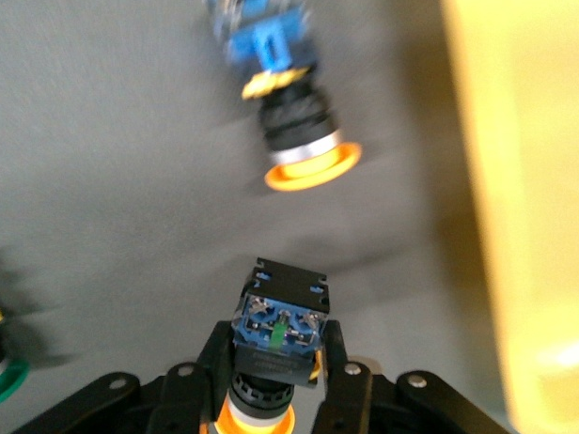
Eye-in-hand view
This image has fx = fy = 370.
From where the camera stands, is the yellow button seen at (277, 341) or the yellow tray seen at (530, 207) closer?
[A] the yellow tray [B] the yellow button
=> B
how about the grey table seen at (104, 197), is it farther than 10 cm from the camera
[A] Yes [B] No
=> A
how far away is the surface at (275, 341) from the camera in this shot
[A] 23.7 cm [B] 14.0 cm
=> B
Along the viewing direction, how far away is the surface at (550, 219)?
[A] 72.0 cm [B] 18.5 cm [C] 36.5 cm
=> B
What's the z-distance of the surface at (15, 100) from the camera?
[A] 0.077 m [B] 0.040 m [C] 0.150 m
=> C
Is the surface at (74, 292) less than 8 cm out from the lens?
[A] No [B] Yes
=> A
